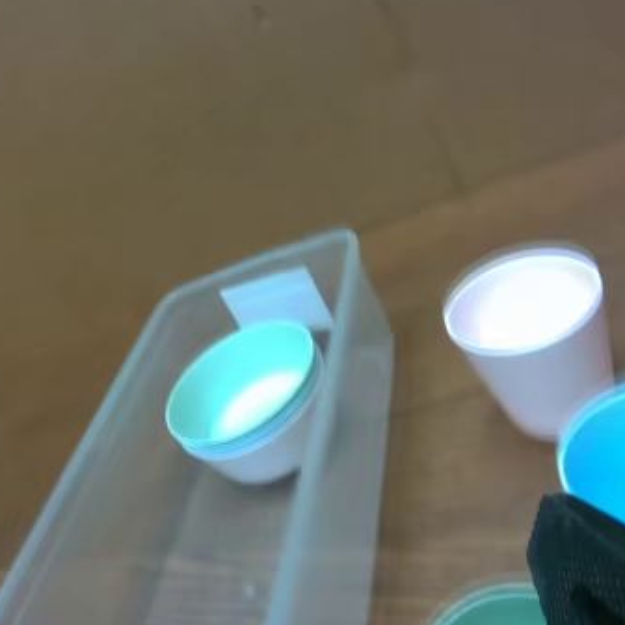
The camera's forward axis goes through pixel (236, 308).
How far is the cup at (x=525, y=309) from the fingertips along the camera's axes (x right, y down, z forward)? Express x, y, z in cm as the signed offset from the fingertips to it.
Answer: (16.4, -3.4, 24.6)
